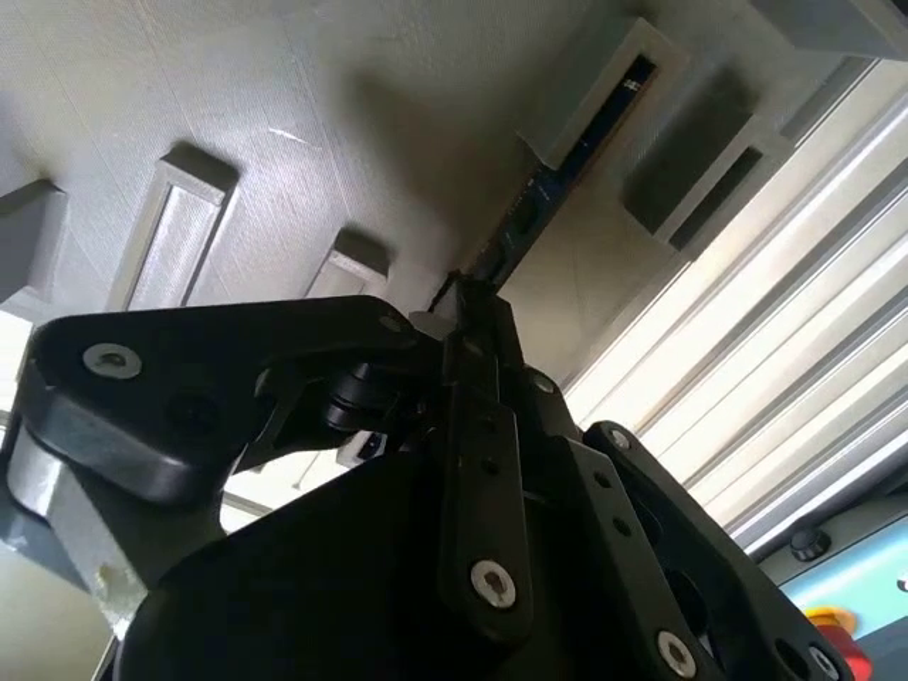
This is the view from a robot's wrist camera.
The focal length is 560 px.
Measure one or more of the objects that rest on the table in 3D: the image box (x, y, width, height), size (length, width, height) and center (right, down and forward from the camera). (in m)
1. gray plastic slot holder: [518, 18, 172, 151], [0.035, 0.016, 0.026], [0.033, -0.059, 0.135] m
2. gray plastic slot holder: [621, 95, 173, 163], [0.036, 0.018, 0.025], [0.064, -0.044, 0.148] m

